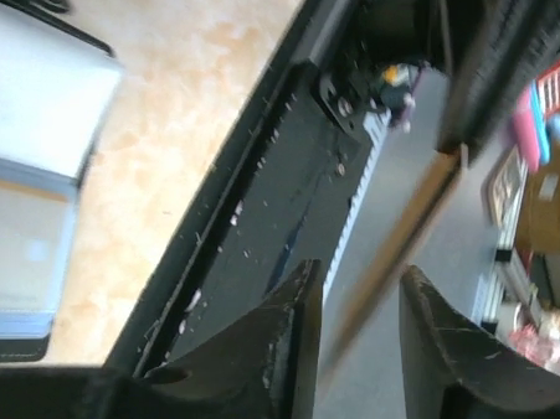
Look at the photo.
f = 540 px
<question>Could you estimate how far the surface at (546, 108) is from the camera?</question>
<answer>87.2 cm from the camera.</answer>
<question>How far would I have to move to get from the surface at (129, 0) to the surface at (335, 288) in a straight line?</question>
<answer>roughly 27.1 cm</answer>
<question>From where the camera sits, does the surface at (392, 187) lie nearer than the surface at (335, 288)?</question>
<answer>Nope</answer>
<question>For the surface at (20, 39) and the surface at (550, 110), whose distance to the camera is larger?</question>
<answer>Farther: the surface at (550, 110)</answer>
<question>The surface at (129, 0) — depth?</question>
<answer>Maybe 30.2 cm.</answer>
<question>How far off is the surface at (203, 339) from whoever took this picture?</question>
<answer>Approximately 34.9 cm.</answer>
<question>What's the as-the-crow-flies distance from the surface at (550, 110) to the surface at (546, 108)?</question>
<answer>About 2.2 cm, straight-line.</answer>
